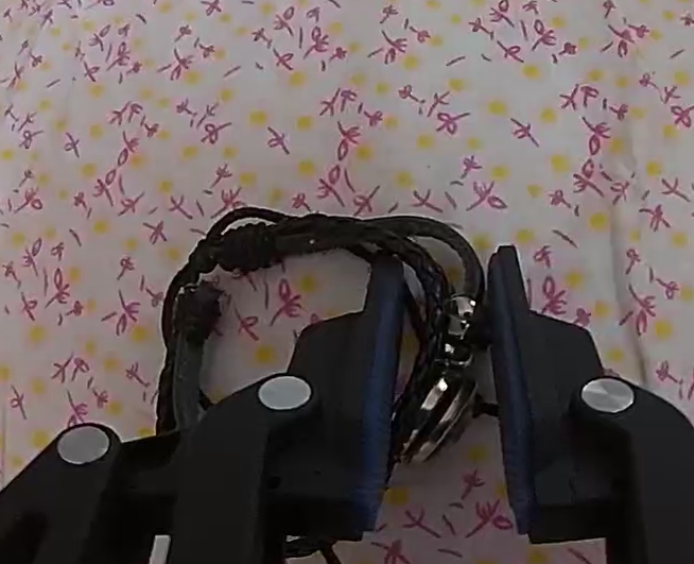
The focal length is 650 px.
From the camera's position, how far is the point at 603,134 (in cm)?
13.5

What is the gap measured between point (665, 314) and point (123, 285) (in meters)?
0.115

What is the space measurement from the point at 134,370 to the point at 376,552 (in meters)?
0.062

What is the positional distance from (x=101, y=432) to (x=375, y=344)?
39mm

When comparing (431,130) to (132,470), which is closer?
(132,470)

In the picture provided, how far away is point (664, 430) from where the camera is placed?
0.069 metres

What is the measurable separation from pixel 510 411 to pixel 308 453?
25mm

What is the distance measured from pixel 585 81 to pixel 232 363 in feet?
0.330

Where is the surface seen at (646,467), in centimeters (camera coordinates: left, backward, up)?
(-3.1, -6.5, -2.2)

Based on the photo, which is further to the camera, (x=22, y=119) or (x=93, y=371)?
(x=22, y=119)

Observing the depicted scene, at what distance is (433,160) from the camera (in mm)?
140

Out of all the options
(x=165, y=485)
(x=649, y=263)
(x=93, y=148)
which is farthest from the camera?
(x=93, y=148)

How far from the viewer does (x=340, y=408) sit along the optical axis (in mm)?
82

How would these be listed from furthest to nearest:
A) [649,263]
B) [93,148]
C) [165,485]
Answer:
[93,148]
[649,263]
[165,485]

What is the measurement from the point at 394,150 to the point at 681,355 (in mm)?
75

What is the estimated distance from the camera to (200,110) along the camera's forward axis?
154 mm

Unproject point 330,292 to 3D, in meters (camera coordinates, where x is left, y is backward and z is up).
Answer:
(0.003, -0.135, -0.002)

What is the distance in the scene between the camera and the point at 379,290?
0.356ft

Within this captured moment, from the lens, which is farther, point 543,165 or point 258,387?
point 543,165

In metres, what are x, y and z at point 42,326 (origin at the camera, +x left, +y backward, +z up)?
(0.071, -0.143, -0.014)

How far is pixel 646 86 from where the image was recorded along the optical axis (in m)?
0.136

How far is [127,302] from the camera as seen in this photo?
0.466 ft

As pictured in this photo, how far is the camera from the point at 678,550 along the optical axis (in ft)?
0.178
